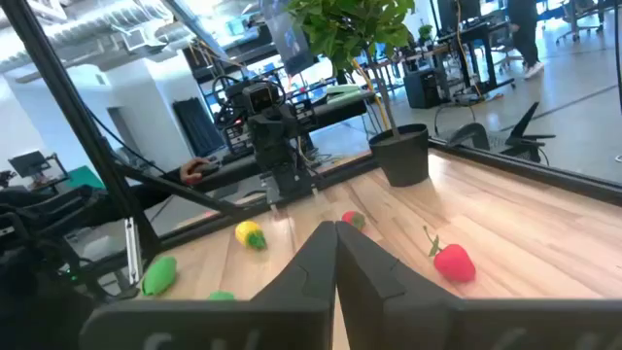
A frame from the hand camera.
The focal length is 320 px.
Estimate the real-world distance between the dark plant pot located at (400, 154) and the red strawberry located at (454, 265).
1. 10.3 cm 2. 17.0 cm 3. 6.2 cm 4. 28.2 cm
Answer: 4.
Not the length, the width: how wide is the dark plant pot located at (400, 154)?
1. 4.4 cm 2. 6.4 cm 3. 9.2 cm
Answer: 3.
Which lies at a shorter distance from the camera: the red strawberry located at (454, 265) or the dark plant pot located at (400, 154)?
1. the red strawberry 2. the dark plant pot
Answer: 1.
